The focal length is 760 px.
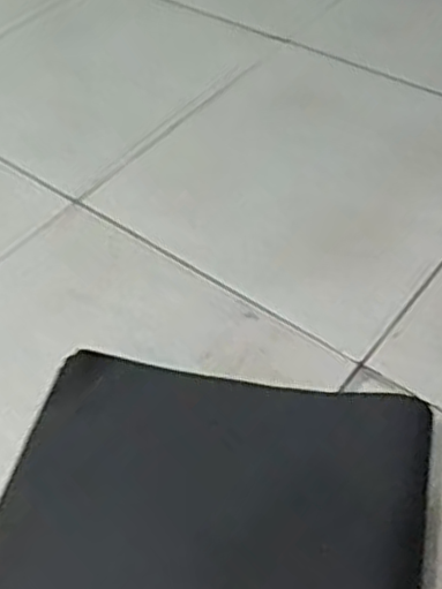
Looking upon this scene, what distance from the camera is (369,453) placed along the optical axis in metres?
0.608

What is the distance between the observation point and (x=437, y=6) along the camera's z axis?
44.78 inches

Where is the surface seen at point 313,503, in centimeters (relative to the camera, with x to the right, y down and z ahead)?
(7.0, 15.5, 58.5)

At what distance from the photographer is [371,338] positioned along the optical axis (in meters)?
0.742

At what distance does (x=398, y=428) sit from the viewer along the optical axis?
620mm

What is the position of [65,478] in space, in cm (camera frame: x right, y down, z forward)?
(-11.3, 13.4, 59.1)

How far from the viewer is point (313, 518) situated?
0.579 m

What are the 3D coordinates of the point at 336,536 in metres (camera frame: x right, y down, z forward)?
(0.085, 0.176, 0.574)

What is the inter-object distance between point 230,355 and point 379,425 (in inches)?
6.52

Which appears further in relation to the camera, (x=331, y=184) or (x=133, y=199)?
(x=133, y=199)

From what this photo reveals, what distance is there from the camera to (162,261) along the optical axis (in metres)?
0.789

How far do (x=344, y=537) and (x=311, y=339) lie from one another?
7.69 inches

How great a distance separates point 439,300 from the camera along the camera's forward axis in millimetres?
693

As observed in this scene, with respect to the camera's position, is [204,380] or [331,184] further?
[331,184]

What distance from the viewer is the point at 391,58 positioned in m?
1.225

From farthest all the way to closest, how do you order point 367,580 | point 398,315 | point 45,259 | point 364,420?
point 45,259
point 398,315
point 364,420
point 367,580

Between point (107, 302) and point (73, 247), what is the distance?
9.2 cm

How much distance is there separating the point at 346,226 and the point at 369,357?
0.487 ft

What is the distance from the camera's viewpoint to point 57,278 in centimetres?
80.5

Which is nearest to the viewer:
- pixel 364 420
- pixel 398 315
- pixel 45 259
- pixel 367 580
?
pixel 367 580

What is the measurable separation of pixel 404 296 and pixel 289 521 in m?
0.263

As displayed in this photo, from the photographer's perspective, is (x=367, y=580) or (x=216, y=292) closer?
(x=367, y=580)

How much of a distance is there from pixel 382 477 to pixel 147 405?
19.5 cm
